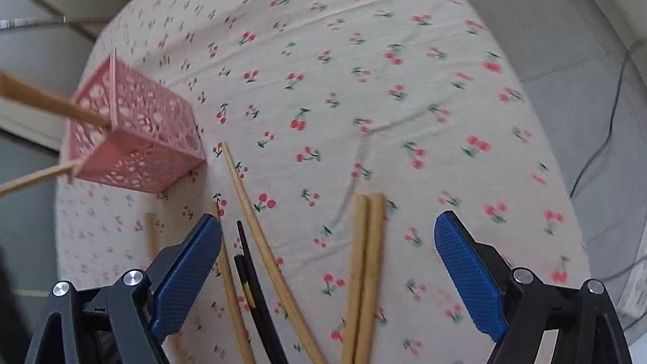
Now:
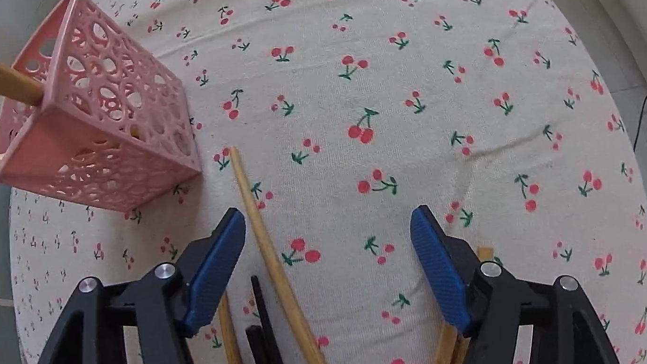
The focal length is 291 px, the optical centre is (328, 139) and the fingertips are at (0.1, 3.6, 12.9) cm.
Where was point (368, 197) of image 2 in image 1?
[303, 164]
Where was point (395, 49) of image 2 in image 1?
[321, 64]
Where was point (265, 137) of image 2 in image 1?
[242, 133]
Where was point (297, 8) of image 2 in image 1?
[259, 41]
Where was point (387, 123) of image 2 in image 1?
[314, 116]
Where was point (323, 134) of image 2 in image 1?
[276, 127]
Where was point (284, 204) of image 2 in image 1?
[254, 173]
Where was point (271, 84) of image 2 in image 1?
[244, 98]
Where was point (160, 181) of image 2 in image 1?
[179, 168]
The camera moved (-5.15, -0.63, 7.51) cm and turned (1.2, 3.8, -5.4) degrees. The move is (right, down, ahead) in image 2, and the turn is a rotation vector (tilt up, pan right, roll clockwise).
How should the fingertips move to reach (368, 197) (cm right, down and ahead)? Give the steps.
In image 1: (303, 164)
Lens distortion: small
Without the rotation = (303, 164) rotated by (-1.2, -3.8, 5.4) degrees = (281, 167)
Shift in x = 281 - 368 = -87 px
Pixels from centre = 281 - 328 = -47 px
Depth = (focal length * move right - pixels from centre * move ahead) / shift = (291 * (-5.15) - (-47) * 7.51) / (-87) = (-1498.65 - (-352.97)) / (-87) = -1145.68 / (-87) = 13.2 cm
Right of the camera = (x - centre x) * depth / focal length = (368 - 328) * 13.2 / 291 = 1.8 cm
Down from the camera = (y - centre y) * depth / focal length = (197 - 139) * 13.2 / 291 = 2.6 cm
Offset = (right, down, depth) - fingertips = (1.8, 2.6, 13.2) - (0.1, 3.6, 12.9) = (1.7, -1.0, 0.3) cm
Is that point where the fingertips would close? maybe
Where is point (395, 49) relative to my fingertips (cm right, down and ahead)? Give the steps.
In image 1: (321, 64)
Lens distortion: small
Without the rotation = (321, 64) rotated by (-1.2, -3.8, 5.4) degrees = (309, 69)
Shift in x = 309 - 395 = -86 px
Pixels from centre = 309 - 328 = -19 px
Depth = (focal length * move right - pixels from centre * move ahead) / shift = (291 * (-5.15) - (-19) * 7.51) / (-86) = (-1498.65 - (-142.69)) / (-86) = -1355.96 / (-86) = 15.8 cm
Right of the camera ~ 3.8 cm
Down from the camera ~ -5.1 cm
Offset = (right, down, depth) - fingertips = (3.8, -5.1, 15.8) - (0.1, 3.6, 12.9) = (3.7, -8.7, 2.9) cm
Is that point where the fingertips would close? no
